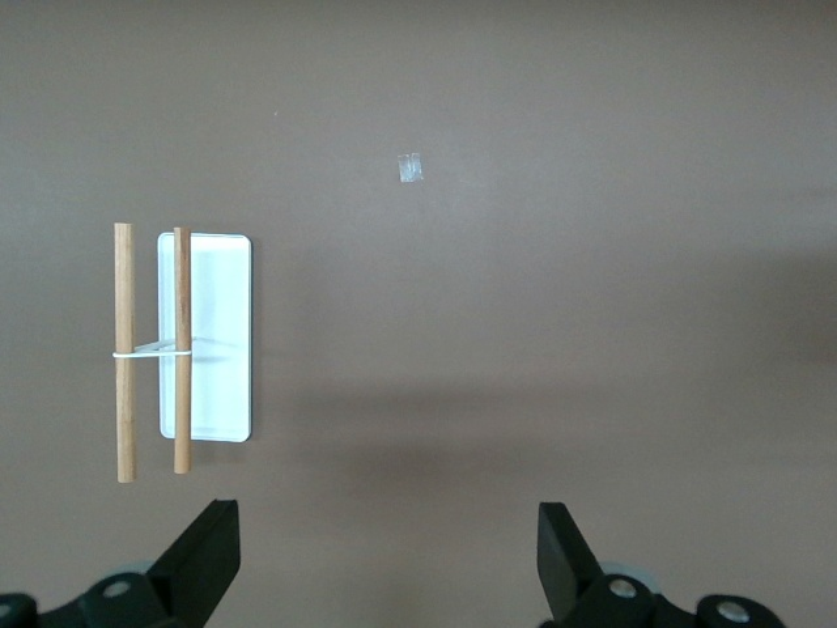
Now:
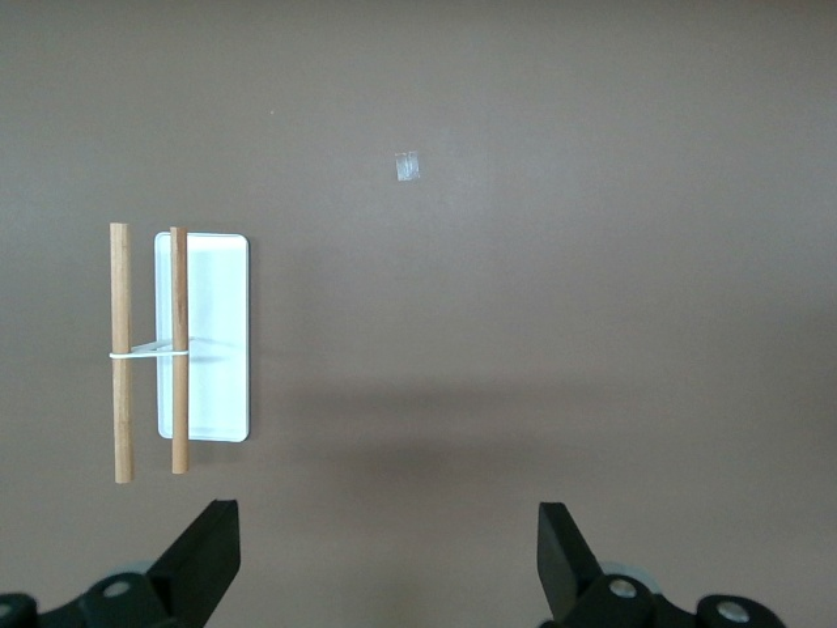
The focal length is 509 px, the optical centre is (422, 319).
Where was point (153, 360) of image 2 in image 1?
[156, 360]
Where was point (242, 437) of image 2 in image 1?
[244, 437]
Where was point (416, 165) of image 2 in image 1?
[419, 167]
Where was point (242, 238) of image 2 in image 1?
[245, 239]
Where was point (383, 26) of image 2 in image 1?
[387, 29]
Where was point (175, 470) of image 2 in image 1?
[178, 470]
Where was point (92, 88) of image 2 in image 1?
[96, 88]
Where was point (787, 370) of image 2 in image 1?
[788, 373]
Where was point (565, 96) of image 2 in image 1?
[567, 98]
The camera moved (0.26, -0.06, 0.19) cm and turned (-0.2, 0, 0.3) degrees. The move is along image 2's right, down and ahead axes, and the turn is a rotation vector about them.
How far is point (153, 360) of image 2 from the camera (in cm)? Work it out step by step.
Match in image 1: (156, 360)
Lens distortion: small
With the camera's turn undone = (156, 360) rotated by (0.2, 0, -0.3) degrees = (156, 360)
Parallax in x = 156 - 153 = 3 px, too small to triangulate
Depth ~ 59.5 cm
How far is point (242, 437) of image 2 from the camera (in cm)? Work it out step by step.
Match in image 1: (244, 437)
Lens distortion: small
With the camera's turn undone = (244, 437) rotated by (0.2, 0, -0.3) degrees = (245, 436)
Parallax in x = 245 - 242 = 3 px, too small to triangulate
Depth ~ 59.7 cm
